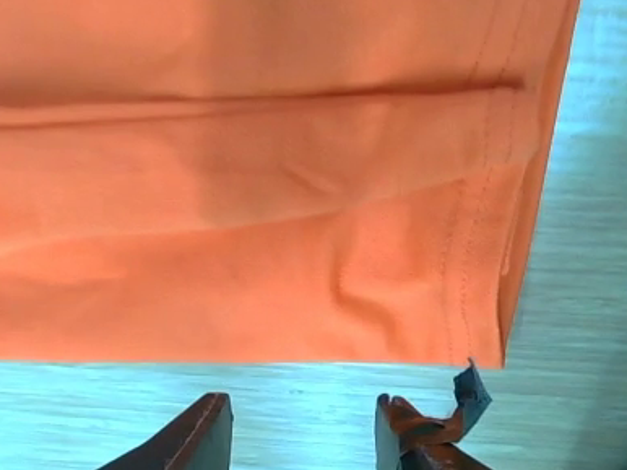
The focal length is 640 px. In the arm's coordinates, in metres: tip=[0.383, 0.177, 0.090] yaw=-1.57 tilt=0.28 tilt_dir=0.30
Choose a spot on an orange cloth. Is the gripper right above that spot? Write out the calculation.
Orange cloth: at (73, 150)
Spot straight below the gripper: (321, 271)
Error right in the picture ≈ -0.070 m
Error up in the picture ≈ 0.039 m
Picture right, in the arm's axes = (cos(yaw), sin(yaw)) = (cos(-1.57), sin(-1.57)) = (0.001, -1.000)
Picture up, in the arm's axes = (-sin(yaw), cos(yaw)) = (1.000, 0.001)
Move = error right × picture right + error up × picture up = -0.070 × (0.001, -1.000) + 0.039 × (1.000, 0.001) = (0.039, 0.070) m
Target = tip + move = (0.383, 0.177) + (0.039, 0.070) = (0.422, 0.247) m
Length of the move = √(0.039² + 0.070²) = 0.080 m
Lined up (within 0.02 m)? 0.080 ≥ 0.02, so no
